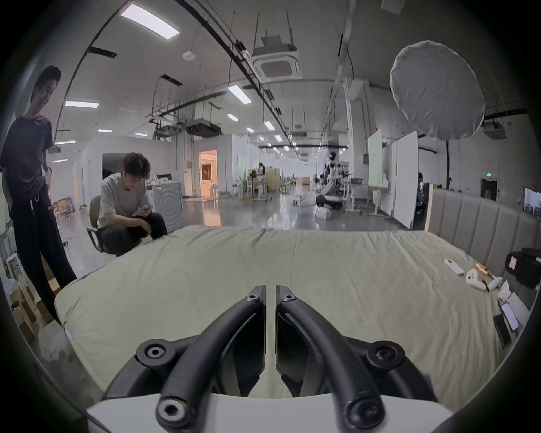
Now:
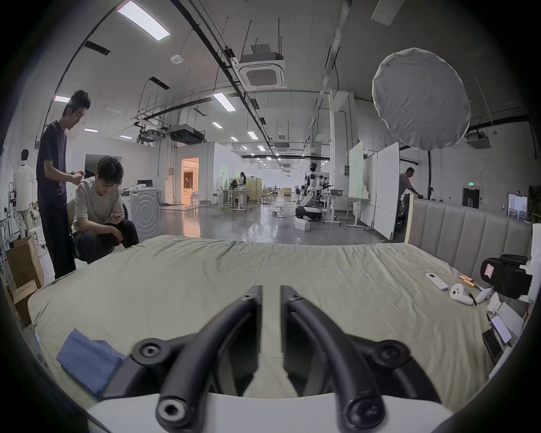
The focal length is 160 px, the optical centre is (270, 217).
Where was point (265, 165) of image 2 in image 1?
[283, 155]
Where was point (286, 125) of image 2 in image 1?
[302, 115]
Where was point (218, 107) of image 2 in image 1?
[233, 100]
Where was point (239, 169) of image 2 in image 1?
[257, 160]
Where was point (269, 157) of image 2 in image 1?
[286, 147]
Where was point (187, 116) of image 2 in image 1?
[202, 110]
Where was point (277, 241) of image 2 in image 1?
[302, 229]
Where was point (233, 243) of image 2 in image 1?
[263, 230]
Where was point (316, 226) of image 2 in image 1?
[337, 214]
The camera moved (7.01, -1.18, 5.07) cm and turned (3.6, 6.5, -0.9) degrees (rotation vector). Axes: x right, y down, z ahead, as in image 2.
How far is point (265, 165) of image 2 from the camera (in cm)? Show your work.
In image 1: (283, 155)
Lens distortion: small
Corrected for the turn = (283, 155) rotated by (-3.6, -6.5, 0.9) degrees = (266, 167)
Parallax in y = 167 − 165 = 2 px, too small to triangulate
Estimated depth ≈ 694.1 cm
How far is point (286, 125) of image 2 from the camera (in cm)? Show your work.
In image 1: (302, 115)
Lens distortion: too large to triangulate
Estimated depth ≈ 693.0 cm
